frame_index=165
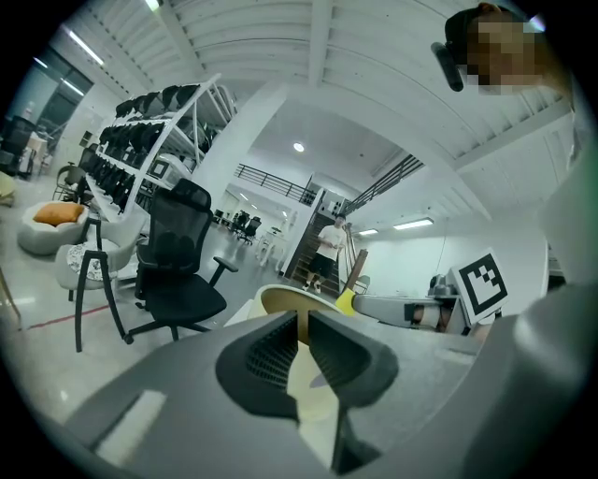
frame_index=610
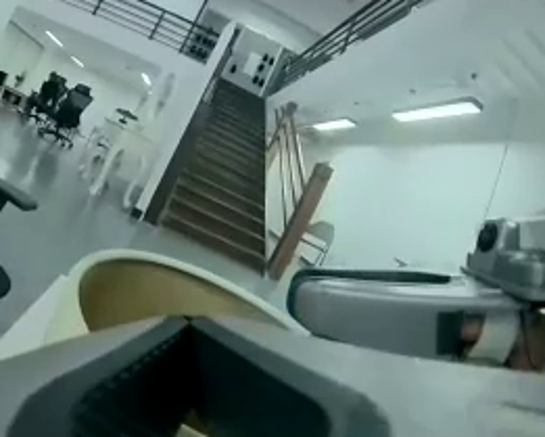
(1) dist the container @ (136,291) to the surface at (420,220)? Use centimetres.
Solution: roughly 354cm
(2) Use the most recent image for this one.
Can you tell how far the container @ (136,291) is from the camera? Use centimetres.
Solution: Estimated at 22cm.
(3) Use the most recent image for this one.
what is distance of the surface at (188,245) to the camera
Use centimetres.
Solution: 277cm, roughly.
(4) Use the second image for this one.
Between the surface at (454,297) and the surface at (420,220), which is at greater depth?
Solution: The surface at (420,220) is further.
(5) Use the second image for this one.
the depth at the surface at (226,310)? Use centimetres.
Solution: It's roughly 26cm from the lens.
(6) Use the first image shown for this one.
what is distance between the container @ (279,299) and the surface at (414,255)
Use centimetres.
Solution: Best guess: 363cm.
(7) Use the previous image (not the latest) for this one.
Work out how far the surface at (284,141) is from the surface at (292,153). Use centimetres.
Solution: Around 70cm.
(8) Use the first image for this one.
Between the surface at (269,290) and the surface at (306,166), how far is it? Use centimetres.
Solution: About 715cm apart.
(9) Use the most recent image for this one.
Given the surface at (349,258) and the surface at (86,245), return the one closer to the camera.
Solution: The surface at (86,245) is the nearer one.
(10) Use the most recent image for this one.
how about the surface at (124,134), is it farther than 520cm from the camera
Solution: No
